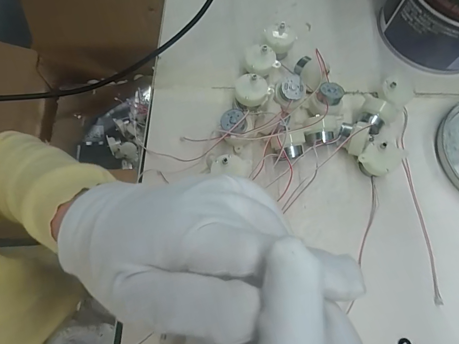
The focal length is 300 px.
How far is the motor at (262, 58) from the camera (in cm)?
31.6
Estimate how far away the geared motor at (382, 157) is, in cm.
28.0
